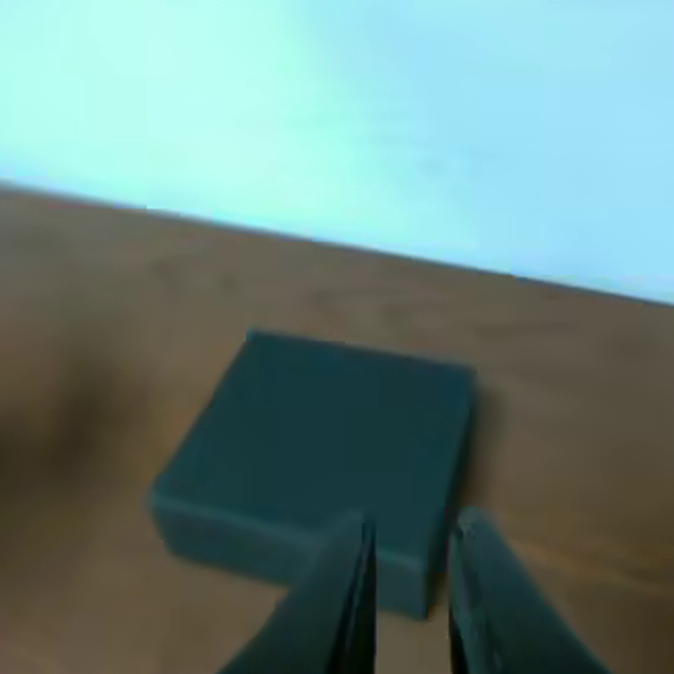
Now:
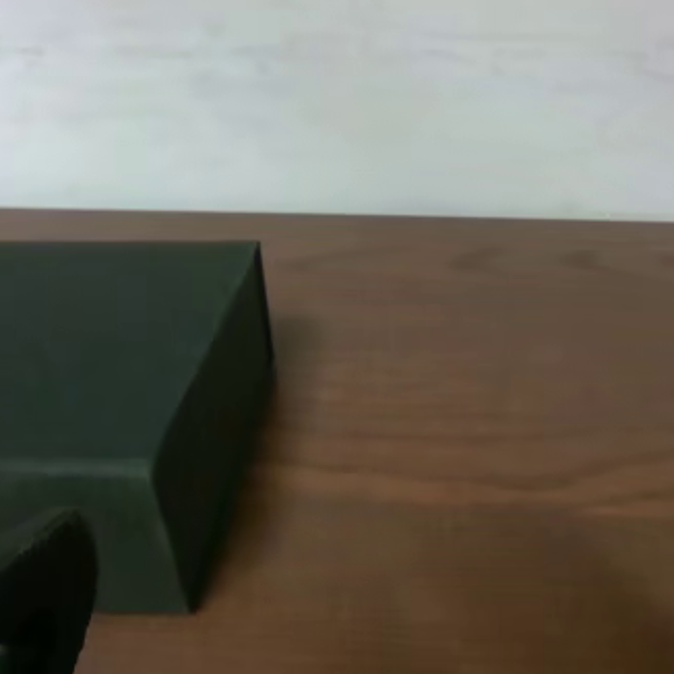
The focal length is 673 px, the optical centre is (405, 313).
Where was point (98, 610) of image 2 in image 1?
[373, 607]
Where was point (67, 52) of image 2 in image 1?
[325, 139]
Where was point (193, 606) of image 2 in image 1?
[425, 616]
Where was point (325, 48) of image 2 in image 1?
[527, 161]
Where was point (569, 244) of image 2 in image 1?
out of view
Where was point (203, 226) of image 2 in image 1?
[413, 278]
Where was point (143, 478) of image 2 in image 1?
[417, 566]
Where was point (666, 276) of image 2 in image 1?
out of view
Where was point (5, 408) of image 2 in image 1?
[338, 502]
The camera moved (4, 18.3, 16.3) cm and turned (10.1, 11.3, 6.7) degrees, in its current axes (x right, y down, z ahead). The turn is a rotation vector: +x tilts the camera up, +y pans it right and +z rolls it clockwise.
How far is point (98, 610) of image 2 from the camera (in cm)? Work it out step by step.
Match in image 1: (373, 607)
Lens distortion: small
Corrected for the turn = (373, 607) rotated by (-10.1, -11.3, -6.7) degrees = (274, 782)
Shift in x = 274 - 98 = 176 px
Pixels from centre = 274 - 405 = -131 px
Depth = (focal length × move right - pixels from centre × move ahead) / shift = (673 × 4 - (-131) × 16.3) / 176 = (2692 - (-2135.3)) / 176 = 4827.3 / 176 = 27.4 cm
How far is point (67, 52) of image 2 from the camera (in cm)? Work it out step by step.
Match in image 1: (325, 139)
Lens distortion: small
Corrected for the turn = (325, 139) rotated by (-10.1, -11.3, -6.7) degrees = (176, 275)
Shift in y = 275 - 52 = 223 px
Pixels from centre = 275 - 313 = -38 px
Depth = (focal length × move down - pixels from centre × move ahead) / shift = (673 × 18.3 - (-38) × 16.3) / 223 = (12315.9 - (-619.4)) / 223 = 12935.3 / 223 = 58.0 cm
